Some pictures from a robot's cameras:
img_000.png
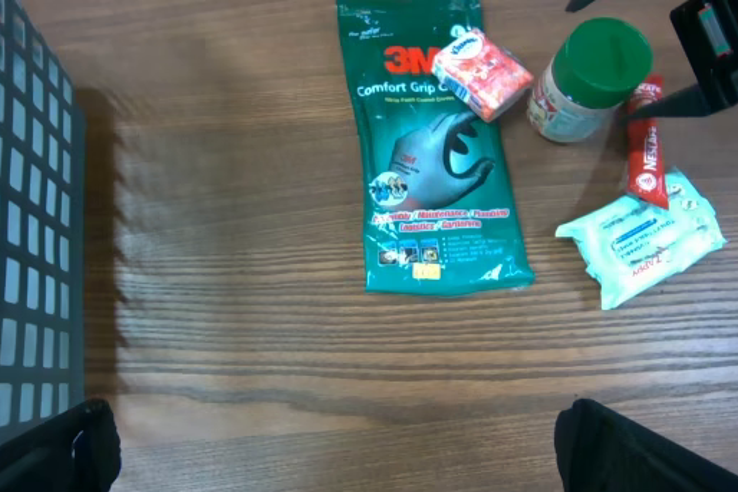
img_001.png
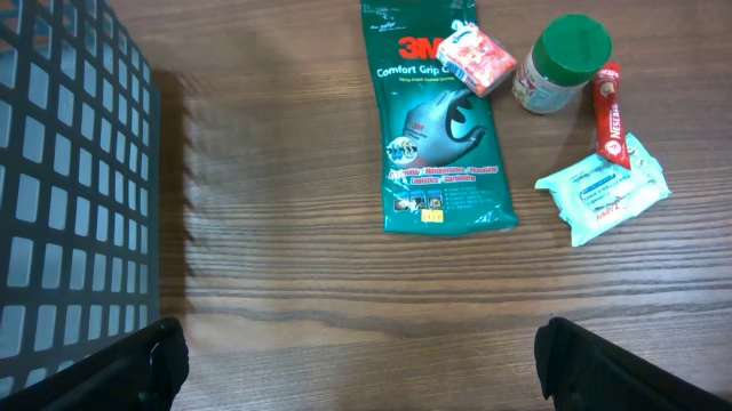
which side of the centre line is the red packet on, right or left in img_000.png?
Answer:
right
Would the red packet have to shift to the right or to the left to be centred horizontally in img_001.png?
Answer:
left
